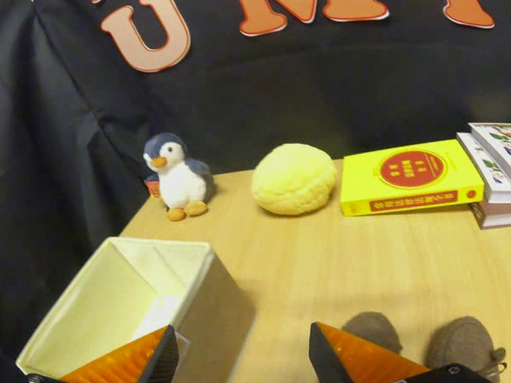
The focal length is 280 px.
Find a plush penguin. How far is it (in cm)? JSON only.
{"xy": [185, 178], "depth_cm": 61.7}
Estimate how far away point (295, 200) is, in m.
0.490
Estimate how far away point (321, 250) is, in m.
0.445
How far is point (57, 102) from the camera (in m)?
0.740
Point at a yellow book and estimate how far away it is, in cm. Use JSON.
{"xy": [418, 177], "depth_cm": 41.9}
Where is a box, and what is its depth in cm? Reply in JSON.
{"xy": [151, 284], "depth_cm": 44.4}
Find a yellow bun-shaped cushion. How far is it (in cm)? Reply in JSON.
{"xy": [294, 178], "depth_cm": 47.7}
